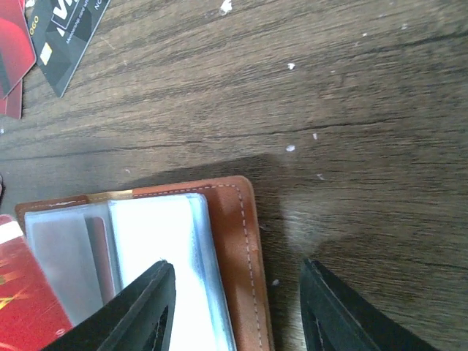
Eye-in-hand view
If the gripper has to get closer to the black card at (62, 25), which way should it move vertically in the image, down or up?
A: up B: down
A
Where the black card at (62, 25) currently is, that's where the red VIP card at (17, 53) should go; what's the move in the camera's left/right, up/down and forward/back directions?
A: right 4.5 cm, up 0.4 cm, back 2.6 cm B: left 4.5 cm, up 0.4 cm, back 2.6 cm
A
